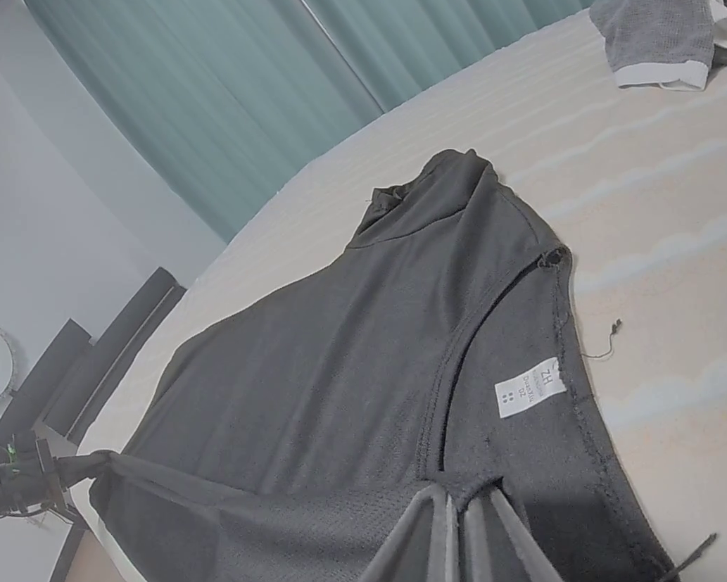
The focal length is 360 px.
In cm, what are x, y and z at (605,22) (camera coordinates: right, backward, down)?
(25.7, -29.8, -31.3)

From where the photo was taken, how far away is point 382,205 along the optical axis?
40.9cm

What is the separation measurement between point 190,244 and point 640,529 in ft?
9.240

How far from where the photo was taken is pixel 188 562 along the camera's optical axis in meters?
0.200

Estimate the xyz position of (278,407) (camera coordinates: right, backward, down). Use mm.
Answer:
(-64, -264, 84)

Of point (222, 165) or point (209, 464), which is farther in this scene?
point (222, 165)

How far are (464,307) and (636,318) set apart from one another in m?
0.101

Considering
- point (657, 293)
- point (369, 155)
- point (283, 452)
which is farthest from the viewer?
point (369, 155)

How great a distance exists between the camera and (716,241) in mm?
121

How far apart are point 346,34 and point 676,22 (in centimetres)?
154.4

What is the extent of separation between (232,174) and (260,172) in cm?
21.2

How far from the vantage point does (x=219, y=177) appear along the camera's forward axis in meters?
2.310

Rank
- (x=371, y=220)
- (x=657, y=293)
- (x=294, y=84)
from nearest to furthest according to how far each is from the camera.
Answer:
(x=657, y=293)
(x=371, y=220)
(x=294, y=84)

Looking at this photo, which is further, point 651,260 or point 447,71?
point 447,71

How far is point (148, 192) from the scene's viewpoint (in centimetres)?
238.1

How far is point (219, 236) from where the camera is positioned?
271.7cm

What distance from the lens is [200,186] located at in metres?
2.417

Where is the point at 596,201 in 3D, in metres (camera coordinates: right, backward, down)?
(0.147, -0.200, -0.059)

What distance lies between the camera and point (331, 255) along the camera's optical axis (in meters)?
0.451

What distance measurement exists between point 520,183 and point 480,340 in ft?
0.543

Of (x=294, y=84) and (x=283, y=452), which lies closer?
(x=283, y=452)

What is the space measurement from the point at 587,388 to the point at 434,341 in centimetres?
9.4

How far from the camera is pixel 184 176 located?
2.396 metres
